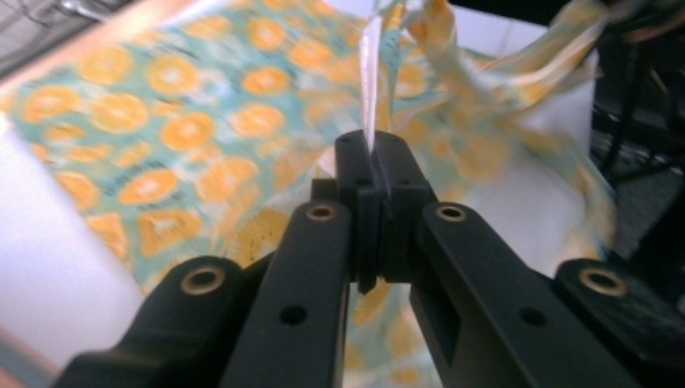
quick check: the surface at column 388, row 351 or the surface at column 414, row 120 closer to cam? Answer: the surface at column 388, row 351
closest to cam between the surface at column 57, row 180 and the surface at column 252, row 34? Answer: the surface at column 57, row 180
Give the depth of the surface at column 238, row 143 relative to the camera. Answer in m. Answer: 0.313 m
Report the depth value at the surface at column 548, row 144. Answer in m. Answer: 0.333 m
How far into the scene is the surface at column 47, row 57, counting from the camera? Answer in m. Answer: 0.407 m
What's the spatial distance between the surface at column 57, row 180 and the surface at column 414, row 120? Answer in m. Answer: 0.313 m
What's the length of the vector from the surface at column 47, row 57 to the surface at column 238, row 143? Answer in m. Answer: 0.292 m
